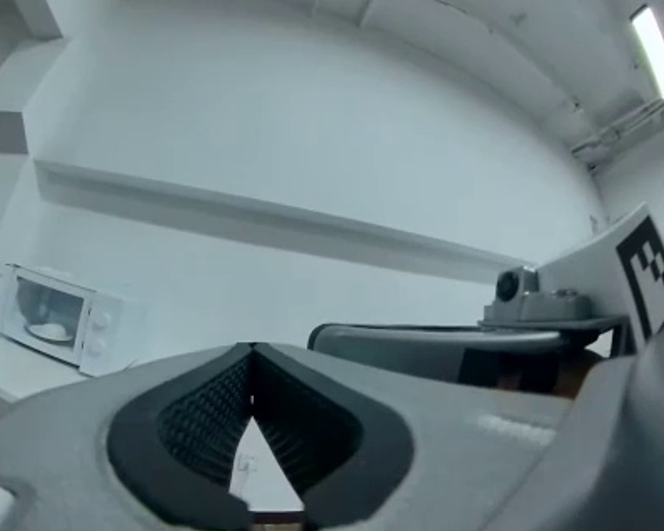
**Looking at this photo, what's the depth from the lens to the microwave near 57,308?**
625 mm.

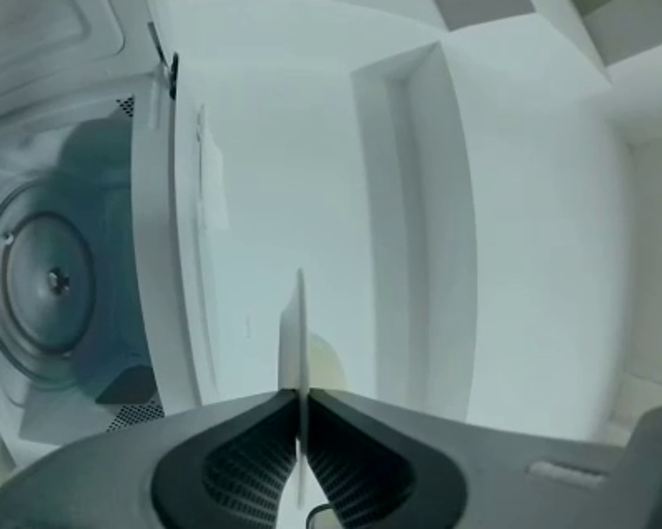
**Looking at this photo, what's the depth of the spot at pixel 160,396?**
149 mm.

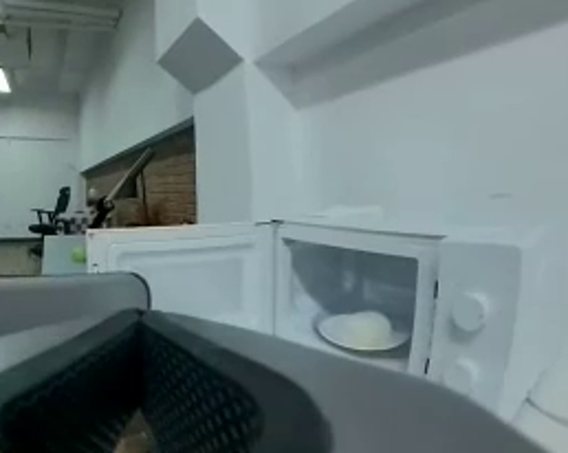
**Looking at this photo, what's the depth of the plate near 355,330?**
611 mm.

